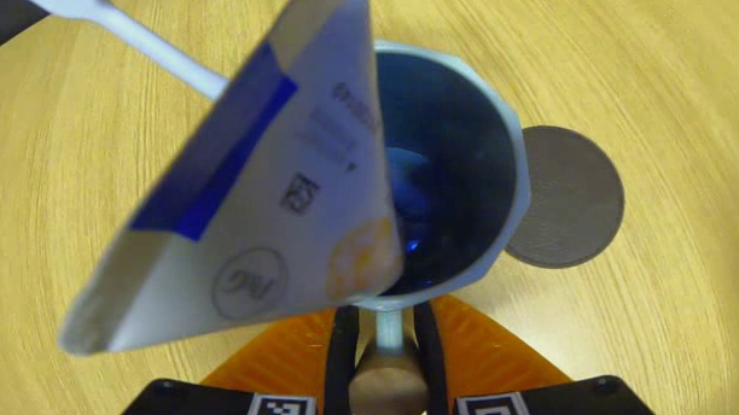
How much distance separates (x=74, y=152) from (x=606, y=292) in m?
0.487

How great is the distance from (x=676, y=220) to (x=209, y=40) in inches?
18.22

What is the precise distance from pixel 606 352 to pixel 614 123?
206 millimetres

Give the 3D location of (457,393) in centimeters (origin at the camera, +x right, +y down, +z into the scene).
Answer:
(2.0, 5.3, 8.4)

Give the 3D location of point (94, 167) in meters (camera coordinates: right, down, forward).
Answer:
(-0.260, -0.029, 0.298)

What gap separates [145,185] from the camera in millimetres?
288

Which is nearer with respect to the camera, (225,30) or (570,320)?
(570,320)

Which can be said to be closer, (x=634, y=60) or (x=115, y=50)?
(x=634, y=60)

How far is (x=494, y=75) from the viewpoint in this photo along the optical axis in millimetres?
286

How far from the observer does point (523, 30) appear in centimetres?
29.4

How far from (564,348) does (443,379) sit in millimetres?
190

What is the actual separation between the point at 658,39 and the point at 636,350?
0.339m

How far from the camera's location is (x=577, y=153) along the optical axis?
262mm

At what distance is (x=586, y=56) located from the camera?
28.3 cm

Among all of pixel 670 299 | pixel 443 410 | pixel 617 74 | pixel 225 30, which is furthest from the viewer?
pixel 225 30

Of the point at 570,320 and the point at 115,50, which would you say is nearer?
the point at 570,320

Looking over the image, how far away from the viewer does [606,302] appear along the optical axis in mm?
234

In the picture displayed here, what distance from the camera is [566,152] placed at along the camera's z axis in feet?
0.862

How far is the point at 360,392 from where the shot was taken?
95 millimetres

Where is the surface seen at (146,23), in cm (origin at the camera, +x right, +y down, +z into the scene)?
(-26.3, -22.5, 34.4)

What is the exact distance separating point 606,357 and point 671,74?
0.299 metres

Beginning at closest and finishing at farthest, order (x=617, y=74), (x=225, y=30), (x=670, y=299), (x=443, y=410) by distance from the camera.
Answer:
(x=443, y=410) → (x=670, y=299) → (x=617, y=74) → (x=225, y=30)

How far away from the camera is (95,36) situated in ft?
1.143
